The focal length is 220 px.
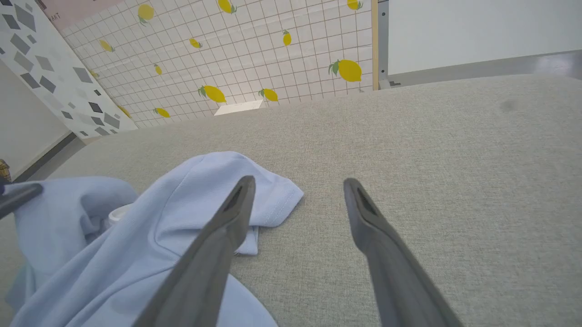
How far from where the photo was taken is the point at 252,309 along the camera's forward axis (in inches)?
6.85

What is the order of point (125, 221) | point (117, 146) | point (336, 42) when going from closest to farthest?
1. point (125, 221)
2. point (117, 146)
3. point (336, 42)

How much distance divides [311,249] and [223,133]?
0.895 feet

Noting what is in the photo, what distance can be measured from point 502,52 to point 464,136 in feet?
3.20

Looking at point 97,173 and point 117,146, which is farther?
point 117,146

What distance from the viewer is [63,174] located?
469mm

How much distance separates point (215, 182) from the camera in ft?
0.73

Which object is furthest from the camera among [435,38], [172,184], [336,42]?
[435,38]

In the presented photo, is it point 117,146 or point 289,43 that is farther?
point 289,43

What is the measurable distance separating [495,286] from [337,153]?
0.613ft

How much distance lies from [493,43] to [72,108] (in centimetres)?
207.7

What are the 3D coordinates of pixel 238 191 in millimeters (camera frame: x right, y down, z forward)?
(-23, 13, 98)

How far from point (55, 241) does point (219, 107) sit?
0.94 meters

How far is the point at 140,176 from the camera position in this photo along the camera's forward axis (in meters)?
0.36

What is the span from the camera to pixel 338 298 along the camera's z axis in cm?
17.0

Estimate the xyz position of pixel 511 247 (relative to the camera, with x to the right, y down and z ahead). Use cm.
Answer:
(16.6, 6.5, 16.2)

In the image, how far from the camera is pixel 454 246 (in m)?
0.17

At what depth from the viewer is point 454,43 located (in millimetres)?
870

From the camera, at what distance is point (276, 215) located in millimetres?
225

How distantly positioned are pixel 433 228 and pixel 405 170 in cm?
6.9

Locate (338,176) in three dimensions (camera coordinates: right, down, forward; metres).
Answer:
(0.054, 0.017, 0.254)

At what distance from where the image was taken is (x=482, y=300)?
0.480 ft

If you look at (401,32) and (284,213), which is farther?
(401,32)
